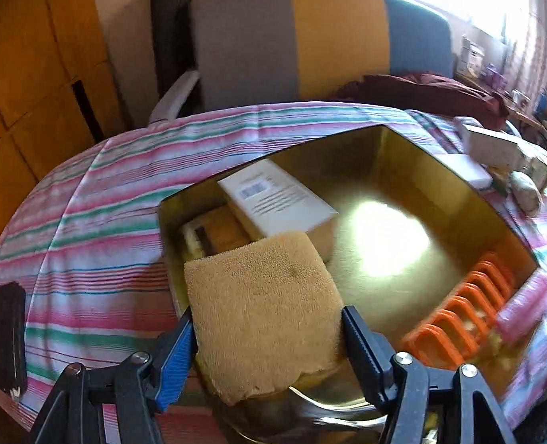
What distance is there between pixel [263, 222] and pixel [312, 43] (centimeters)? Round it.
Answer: 88 cm
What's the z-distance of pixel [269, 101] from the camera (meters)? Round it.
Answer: 0.87 m
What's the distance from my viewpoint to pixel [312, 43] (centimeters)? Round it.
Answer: 72 cm
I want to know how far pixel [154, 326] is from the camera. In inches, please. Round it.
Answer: 7 in
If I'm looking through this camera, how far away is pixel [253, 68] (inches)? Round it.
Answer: 31 in
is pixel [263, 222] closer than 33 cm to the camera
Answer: yes
